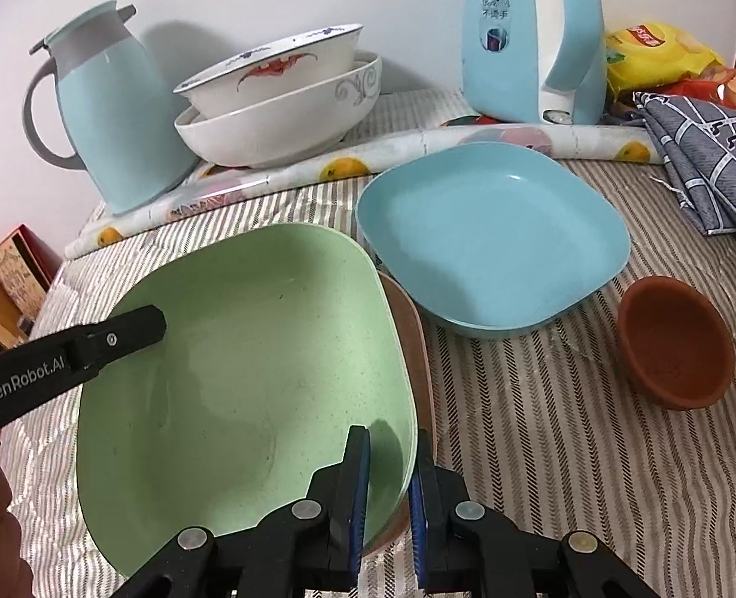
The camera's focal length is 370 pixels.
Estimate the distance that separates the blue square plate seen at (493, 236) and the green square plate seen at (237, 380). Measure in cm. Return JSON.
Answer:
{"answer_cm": 16.5}
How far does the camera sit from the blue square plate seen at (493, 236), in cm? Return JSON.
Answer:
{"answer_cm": 21.5}
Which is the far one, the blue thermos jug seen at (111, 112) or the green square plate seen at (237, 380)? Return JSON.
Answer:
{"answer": "blue thermos jug"}
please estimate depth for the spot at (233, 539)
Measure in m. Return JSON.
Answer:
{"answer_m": 0.064}
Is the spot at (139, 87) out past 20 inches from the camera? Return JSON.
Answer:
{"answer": false}
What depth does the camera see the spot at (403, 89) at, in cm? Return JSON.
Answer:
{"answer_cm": 40.2}
